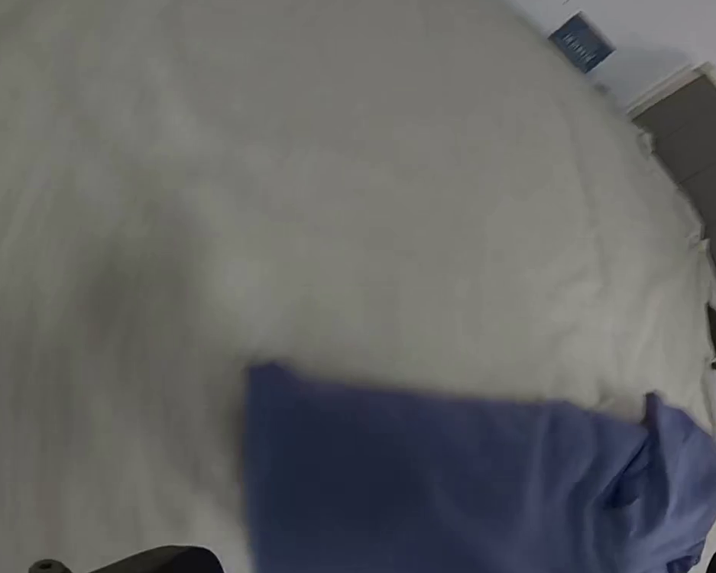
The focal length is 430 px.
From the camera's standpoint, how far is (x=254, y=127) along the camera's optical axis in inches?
9.36

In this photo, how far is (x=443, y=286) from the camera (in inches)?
10.52

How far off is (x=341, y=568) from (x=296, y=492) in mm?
35

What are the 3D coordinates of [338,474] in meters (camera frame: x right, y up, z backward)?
(-0.010, -0.074, -0.164)

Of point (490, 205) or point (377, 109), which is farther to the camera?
point (490, 205)

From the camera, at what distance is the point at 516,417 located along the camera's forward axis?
219 millimetres

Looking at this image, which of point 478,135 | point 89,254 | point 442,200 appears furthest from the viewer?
point 478,135

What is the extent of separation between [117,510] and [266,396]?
7.3 cm

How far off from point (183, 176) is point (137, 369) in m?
0.10

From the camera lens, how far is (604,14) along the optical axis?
0.89m

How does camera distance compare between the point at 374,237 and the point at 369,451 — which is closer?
the point at 369,451

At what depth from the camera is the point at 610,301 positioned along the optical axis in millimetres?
402

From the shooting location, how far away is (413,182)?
296mm

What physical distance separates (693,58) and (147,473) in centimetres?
152.3

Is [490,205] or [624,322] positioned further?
[624,322]

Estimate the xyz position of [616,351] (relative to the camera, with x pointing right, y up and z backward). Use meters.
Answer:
(0.250, -0.061, -0.366)

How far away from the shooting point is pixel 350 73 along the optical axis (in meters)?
0.32

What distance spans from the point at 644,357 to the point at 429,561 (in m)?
0.38

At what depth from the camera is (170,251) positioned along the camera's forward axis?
0.595ft

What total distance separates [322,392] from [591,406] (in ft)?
0.79

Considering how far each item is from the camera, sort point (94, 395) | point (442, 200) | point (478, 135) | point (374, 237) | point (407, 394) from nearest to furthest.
point (94, 395) → point (407, 394) → point (374, 237) → point (442, 200) → point (478, 135)

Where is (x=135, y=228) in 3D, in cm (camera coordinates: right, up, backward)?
(-9.8, 2.6, -17.6)

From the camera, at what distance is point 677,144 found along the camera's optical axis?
0.90 metres
